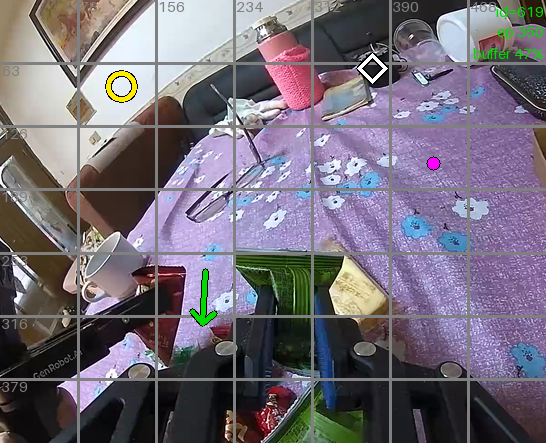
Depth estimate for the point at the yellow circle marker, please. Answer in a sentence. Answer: The point at the yellow circle marker appears at a camera distance of 175.3 centimetres.
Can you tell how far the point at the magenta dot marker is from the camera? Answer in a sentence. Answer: Measured from the camera, the point at the magenta dot marker is 22.3 centimetres away.
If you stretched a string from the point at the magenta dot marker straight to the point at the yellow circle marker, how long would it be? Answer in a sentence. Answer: Measured point to point, the point at the magenta dot marker and the point at the yellow circle marker are 222.0 centimetres apart.
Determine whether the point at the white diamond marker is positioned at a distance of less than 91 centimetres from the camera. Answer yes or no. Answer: yes
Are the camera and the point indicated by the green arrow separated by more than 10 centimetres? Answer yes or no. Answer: yes
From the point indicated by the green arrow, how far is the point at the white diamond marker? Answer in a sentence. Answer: The point indicated by the green arrow and the point at the white diamond marker are 43.1 centimetres apart.
